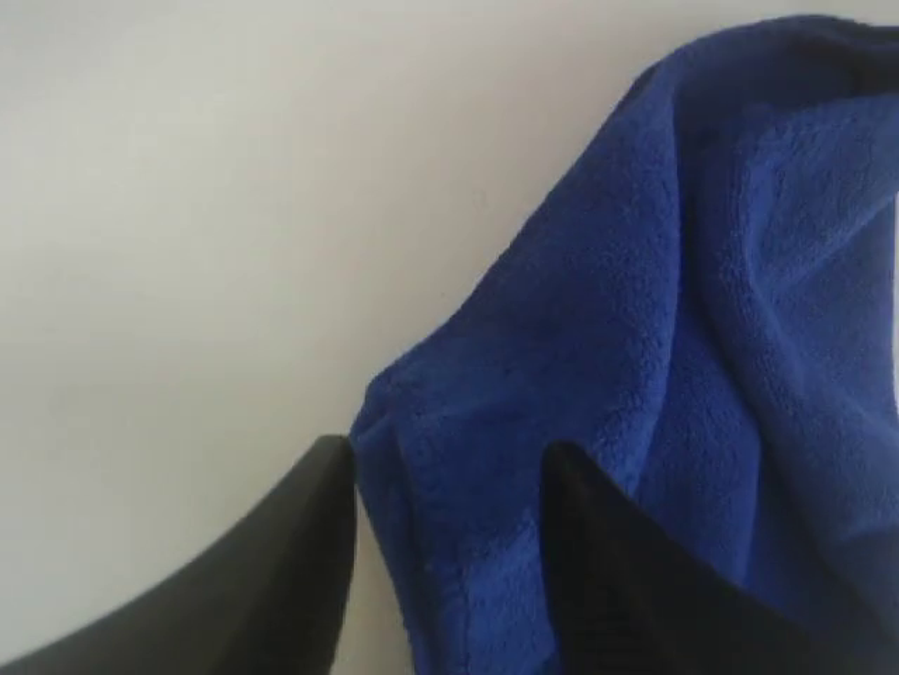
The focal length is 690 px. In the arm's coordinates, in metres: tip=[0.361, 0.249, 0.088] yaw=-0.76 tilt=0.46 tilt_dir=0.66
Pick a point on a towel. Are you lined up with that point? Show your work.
Towel: pixel (684, 317)
Going straight down, the gripper lands at: (433, 471)
Gap right in the picture ~ 0.062 m
Gap up in the picture ~ 0.035 m
Picture right, in the arm's axes = (cos(yaw), sin(yaw)) = (cos(-0.76), sin(-0.76)) = (0.725, -0.689)
Picture up, in the arm's axes = (-sin(yaw), cos(yaw)) = (0.689, 0.725)
Move = gap right * picture right + gap up * picture up = 0.062 * (0.725, -0.689) + 0.035 * (0.689, 0.725) = (0.069, -0.017) m
Goal = tip + move = (0.361, 0.249) + (0.069, -0.017) = (0.430, 0.232) m
Distance to move = sqrt(0.069**2 + (-0.017)**2) = 0.071 m
Lined up (within 0.02 m)? 0.071 >= 0.02, so no
